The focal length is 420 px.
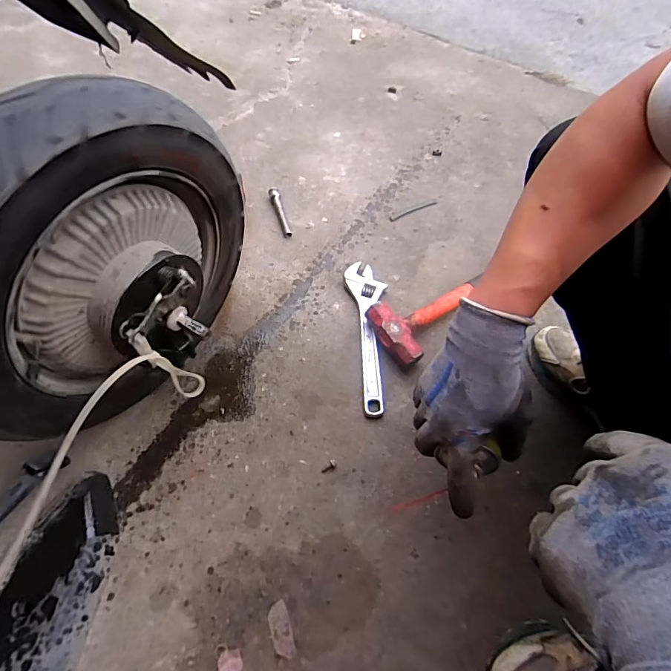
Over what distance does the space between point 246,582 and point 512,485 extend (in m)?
0.368

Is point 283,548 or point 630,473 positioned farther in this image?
point 283,548

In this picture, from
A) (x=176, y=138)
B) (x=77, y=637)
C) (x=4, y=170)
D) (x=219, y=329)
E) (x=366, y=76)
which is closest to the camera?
(x=4, y=170)

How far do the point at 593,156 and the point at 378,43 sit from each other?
1094 mm

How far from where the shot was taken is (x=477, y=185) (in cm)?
89.3

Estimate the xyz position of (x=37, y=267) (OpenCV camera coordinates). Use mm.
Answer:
(-251, -57, 356)

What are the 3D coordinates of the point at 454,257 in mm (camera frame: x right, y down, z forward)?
(224, -147, 796)

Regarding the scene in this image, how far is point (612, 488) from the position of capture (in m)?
0.191

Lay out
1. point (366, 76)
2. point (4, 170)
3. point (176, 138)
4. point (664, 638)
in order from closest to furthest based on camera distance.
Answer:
point (664, 638) < point (4, 170) < point (176, 138) < point (366, 76)

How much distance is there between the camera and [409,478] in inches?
23.00

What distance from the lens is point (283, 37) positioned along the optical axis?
1200mm

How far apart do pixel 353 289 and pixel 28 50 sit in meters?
1.082

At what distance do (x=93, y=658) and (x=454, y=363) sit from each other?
0.506 m

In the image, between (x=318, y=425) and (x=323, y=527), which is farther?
(x=318, y=425)

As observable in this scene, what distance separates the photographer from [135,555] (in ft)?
1.718

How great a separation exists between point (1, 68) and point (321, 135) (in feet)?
2.501

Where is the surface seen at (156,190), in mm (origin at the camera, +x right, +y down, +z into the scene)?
(-184, -150, 437)

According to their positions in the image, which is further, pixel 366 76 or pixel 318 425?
pixel 366 76

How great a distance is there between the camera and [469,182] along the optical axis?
0.901m

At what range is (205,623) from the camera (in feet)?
1.611

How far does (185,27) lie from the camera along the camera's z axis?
3.820 ft

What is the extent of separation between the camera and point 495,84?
1063 mm

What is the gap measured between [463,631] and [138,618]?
376 mm
